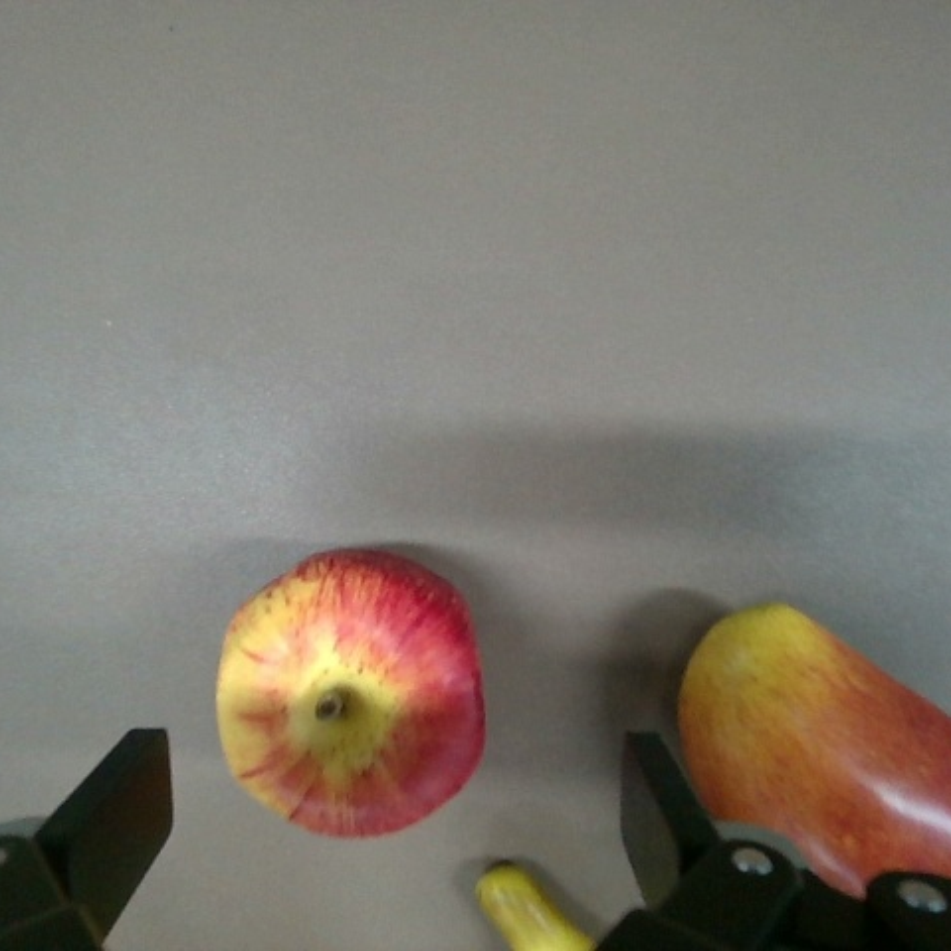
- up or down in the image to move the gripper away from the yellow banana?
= up
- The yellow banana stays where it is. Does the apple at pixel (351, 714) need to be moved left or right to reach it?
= right
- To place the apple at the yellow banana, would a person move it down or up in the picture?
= down
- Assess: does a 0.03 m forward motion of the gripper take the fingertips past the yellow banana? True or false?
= false
